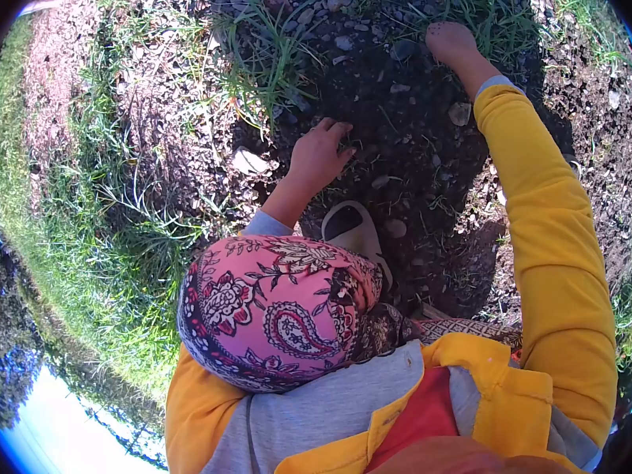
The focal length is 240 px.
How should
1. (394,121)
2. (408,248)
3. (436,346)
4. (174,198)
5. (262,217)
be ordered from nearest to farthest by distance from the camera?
(436,346) < (262,217) < (394,121) < (408,248) < (174,198)

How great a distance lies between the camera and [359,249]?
1.558ft

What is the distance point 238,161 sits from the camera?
1.491ft

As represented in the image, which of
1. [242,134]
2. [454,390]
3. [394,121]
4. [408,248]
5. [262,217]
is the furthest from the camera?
[408,248]

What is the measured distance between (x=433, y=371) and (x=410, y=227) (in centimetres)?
37.4

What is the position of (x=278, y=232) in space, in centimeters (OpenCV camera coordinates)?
(-5.1, -0.6, 32.7)

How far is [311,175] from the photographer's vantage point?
0.333 meters

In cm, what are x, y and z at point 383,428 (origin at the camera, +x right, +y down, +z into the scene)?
(4.2, 12.1, 11.3)

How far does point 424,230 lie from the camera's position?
493mm

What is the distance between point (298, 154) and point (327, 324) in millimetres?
265

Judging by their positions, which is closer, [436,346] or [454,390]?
[454,390]

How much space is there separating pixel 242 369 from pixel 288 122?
0.422 m

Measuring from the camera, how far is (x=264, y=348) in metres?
0.144

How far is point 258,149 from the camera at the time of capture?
468mm

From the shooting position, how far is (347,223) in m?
0.469

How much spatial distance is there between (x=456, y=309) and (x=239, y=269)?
65.5 centimetres

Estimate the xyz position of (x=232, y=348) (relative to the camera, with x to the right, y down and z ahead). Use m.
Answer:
(-0.053, 0.070, 0.135)

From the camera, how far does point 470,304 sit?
1.887 ft

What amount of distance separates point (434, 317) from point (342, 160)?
458mm

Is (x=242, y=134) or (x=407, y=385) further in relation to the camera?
(x=242, y=134)

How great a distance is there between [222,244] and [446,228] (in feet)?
1.532

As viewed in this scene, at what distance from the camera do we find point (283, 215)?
1.139 ft

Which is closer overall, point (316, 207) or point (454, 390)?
point (454, 390)
